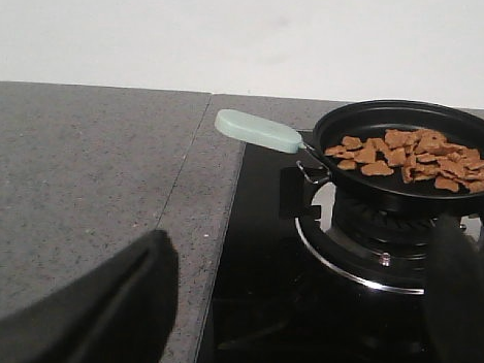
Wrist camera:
What would a ruler say the pale-green handle is, lengthwise in cm? No need to be exact. Format: JSON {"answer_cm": 6}
How far away from the viewer does the pale-green handle sit in cm? No need to be exact. Format: JSON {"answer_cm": 35}
Tell me the distance between the black frying pan at 364,121 and the pale-green handle at 258,131. Report lengths in cm. No need to be exact. Format: JSON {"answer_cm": 15}
